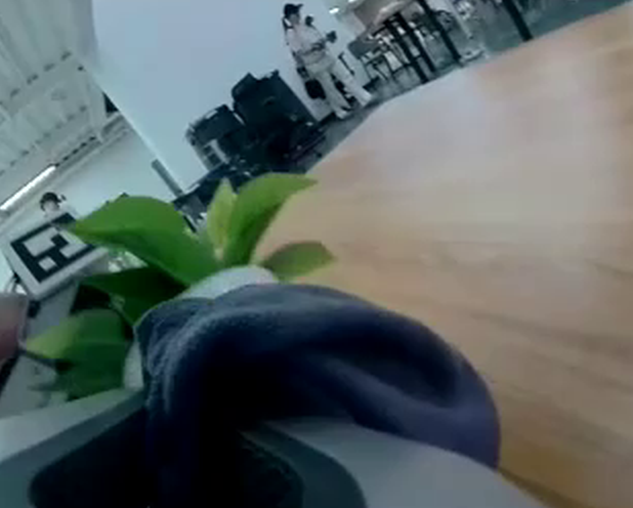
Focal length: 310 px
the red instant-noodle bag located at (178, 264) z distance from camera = No red instant-noodle bag in view
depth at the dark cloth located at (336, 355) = 0.1 meters
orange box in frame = N
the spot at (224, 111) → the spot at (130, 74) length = 1.2 meters
